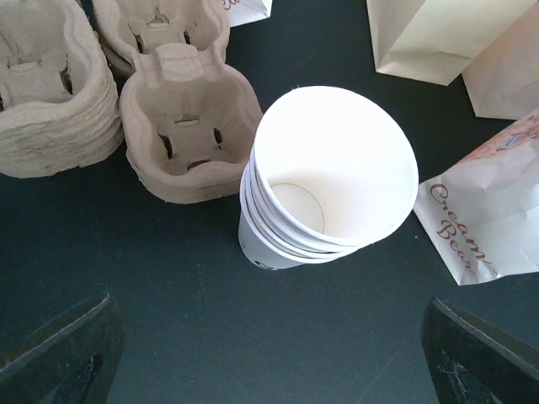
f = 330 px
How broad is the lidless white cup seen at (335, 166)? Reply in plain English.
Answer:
Probably around 3.4in.
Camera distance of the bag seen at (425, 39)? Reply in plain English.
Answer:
The bag seen at (425, 39) sits about 14.8in away.
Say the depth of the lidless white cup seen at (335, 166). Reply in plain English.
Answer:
I'd estimate 9.0in.
